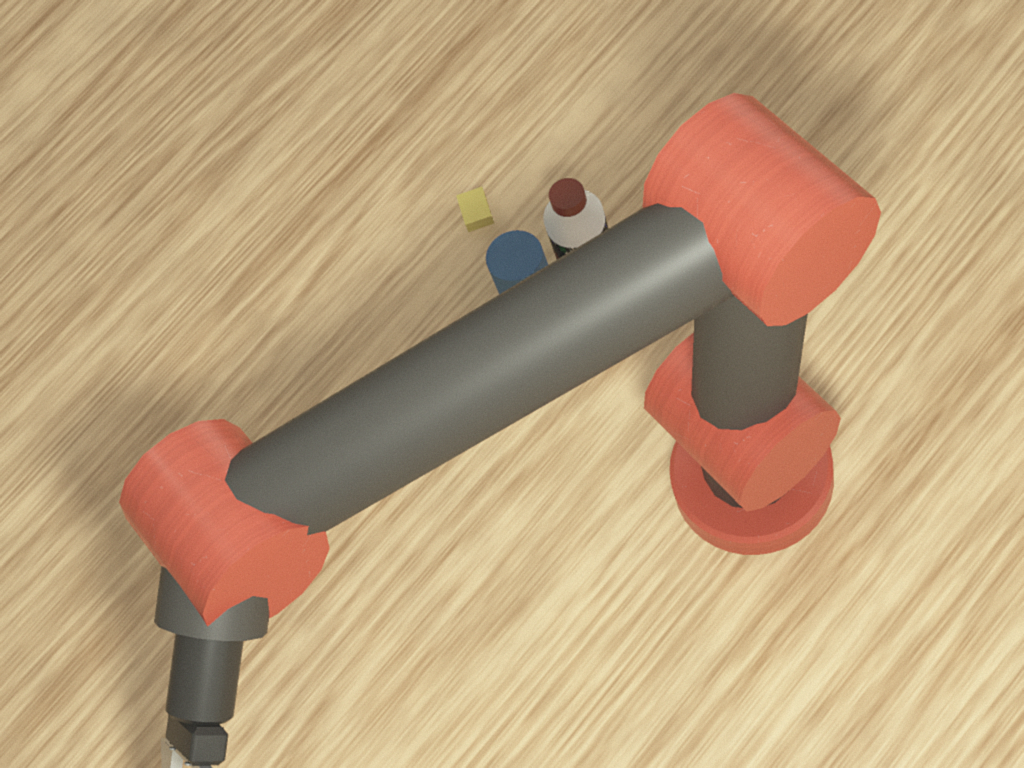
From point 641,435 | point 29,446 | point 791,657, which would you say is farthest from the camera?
point 29,446

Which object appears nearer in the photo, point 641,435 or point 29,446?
point 641,435

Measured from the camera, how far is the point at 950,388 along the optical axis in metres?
1.327

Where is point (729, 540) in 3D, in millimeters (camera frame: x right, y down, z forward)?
(169, 122, 1276)

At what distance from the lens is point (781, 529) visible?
126.8 cm

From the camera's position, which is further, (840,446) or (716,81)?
(716,81)

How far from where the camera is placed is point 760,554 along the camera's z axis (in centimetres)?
129.4

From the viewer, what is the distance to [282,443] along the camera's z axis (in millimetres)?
1059

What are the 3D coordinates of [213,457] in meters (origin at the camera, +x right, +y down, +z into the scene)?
(-0.197, 0.048, 1.080)

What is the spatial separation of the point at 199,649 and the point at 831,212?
498mm

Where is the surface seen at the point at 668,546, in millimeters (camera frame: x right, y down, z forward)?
(126, 131, 1317)

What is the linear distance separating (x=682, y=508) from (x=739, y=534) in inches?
2.00

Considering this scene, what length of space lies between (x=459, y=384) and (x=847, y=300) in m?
0.485

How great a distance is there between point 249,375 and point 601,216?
350 mm

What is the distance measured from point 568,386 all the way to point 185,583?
28.0 centimetres

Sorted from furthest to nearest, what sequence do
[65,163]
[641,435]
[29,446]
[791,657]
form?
[65,163] → [29,446] → [641,435] → [791,657]

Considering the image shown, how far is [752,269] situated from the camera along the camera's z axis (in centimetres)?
95.5

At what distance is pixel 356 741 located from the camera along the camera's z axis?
51.12 inches

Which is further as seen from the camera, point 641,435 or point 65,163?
point 65,163

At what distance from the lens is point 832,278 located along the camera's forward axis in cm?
100.6

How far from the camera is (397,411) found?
1.029 meters

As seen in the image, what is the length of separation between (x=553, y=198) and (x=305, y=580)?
410mm

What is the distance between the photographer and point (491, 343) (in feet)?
3.321
